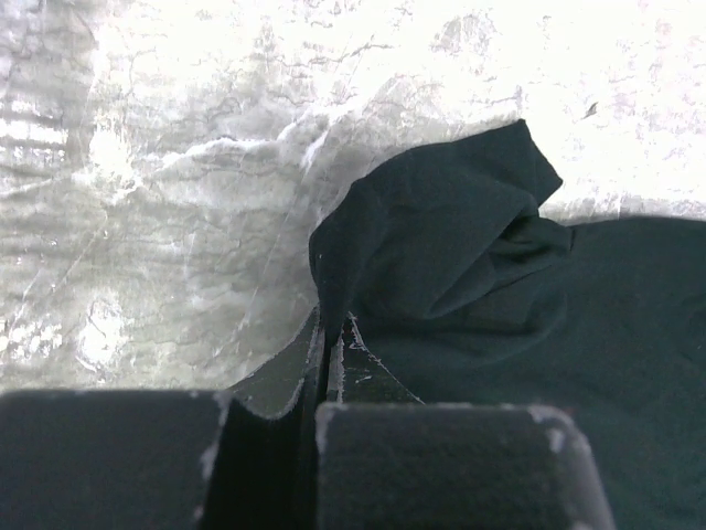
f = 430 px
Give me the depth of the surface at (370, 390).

About 81 mm

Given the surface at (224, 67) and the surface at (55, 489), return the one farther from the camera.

The surface at (224, 67)

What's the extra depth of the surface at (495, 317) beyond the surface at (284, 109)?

About 49 mm

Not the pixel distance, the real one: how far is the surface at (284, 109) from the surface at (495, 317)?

About 163 mm

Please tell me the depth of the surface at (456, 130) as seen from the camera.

About 243 mm

